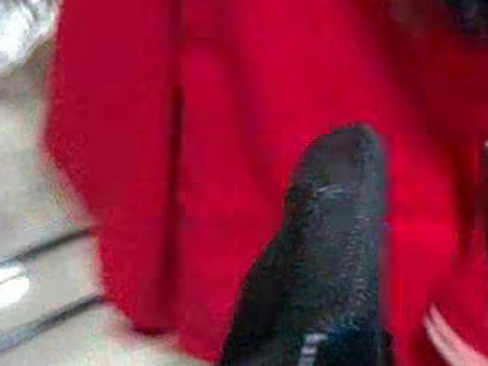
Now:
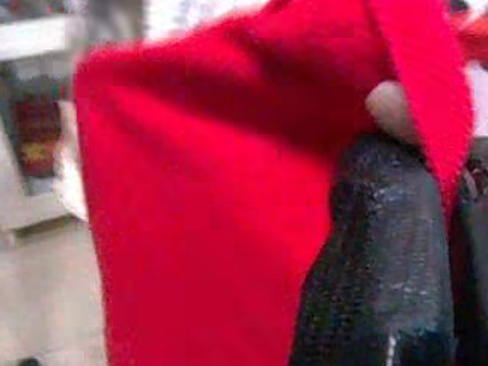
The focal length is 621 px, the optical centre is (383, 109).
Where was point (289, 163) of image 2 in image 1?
moved
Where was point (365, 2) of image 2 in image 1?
moved
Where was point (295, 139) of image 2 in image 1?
moved
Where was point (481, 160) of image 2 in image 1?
on the gripper
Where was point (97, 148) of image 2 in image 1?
moved
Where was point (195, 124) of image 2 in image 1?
moved
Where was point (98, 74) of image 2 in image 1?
moved
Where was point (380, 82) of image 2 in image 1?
moved
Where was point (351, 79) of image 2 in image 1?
moved
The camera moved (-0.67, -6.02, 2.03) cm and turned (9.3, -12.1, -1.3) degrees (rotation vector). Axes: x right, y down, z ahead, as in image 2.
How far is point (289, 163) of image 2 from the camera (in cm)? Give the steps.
In image 1: it moved, so can't triangulate
Depth ≈ 10.8 cm
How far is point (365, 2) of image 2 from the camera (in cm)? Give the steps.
In image 1: it moved, so can't triangulate
Depth ≈ 8.0 cm
